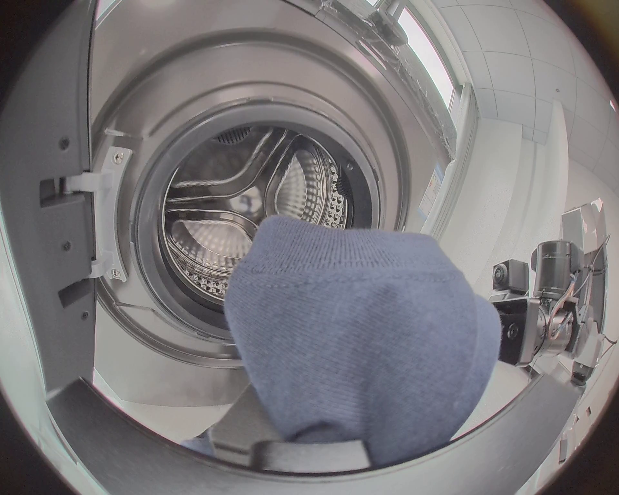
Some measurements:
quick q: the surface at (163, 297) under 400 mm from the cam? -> Yes
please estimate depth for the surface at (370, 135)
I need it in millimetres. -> 185 mm
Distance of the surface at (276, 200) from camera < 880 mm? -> Yes
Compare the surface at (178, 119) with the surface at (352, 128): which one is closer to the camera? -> The surface at (178, 119)
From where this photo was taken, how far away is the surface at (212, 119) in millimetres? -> 105 mm
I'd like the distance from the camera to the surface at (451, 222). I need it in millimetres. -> 1664 mm
